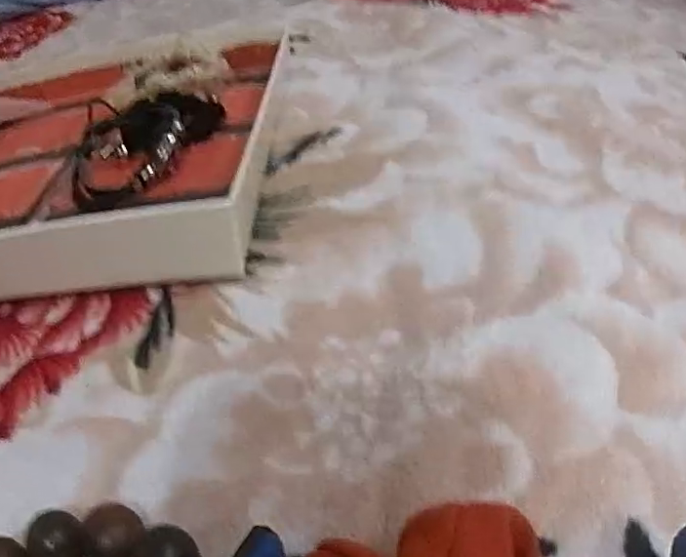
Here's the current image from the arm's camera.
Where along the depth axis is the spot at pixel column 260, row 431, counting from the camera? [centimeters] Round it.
about 18 cm

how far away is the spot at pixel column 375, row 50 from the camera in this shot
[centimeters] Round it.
about 42 cm

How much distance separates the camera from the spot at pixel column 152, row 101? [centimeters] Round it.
about 34 cm

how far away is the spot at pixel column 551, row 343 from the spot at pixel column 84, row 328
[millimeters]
about 175 mm

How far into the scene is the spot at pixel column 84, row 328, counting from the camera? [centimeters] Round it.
about 22 cm

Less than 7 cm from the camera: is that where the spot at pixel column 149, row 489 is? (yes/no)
no

